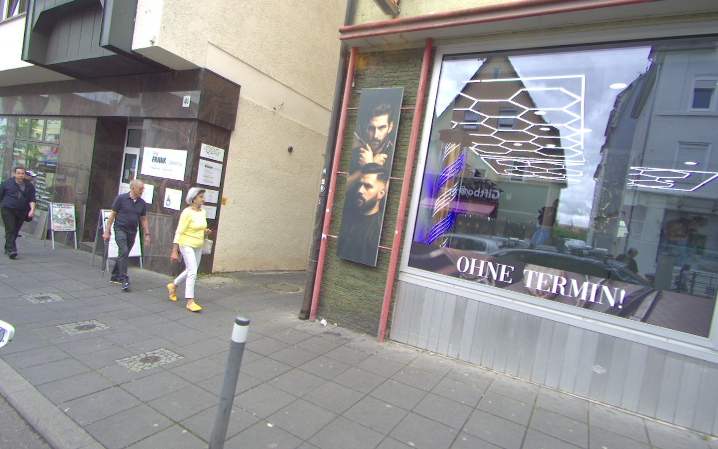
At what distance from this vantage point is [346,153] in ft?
16.2

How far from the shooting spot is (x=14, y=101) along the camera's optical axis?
11034mm

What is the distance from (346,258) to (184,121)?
4.35 meters

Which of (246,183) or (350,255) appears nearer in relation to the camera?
(350,255)

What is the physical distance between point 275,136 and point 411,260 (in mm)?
5188

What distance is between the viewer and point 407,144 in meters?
4.46

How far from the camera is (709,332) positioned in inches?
119

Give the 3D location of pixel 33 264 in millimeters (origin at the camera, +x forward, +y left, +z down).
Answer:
(6848, 6064, 541)

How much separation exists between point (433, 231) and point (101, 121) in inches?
331

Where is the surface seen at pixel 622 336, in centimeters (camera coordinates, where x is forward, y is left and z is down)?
(333, -237, 89)

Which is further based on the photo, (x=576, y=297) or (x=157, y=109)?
(x=157, y=109)

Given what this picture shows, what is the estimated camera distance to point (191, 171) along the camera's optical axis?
671 cm

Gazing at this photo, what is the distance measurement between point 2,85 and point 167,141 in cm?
888

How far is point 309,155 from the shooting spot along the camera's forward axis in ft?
30.6

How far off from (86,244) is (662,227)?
14.8m

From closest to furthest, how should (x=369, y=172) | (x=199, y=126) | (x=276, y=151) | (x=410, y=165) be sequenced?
(x=410, y=165), (x=369, y=172), (x=199, y=126), (x=276, y=151)

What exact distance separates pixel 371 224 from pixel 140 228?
13.3 ft

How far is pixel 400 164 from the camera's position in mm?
4473

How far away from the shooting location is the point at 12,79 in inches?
396

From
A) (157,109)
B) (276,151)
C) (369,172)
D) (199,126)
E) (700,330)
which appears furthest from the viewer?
(276,151)

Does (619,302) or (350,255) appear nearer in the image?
(619,302)

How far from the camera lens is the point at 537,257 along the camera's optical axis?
13.0ft

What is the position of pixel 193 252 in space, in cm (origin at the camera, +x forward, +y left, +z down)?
(514, 233, 23)
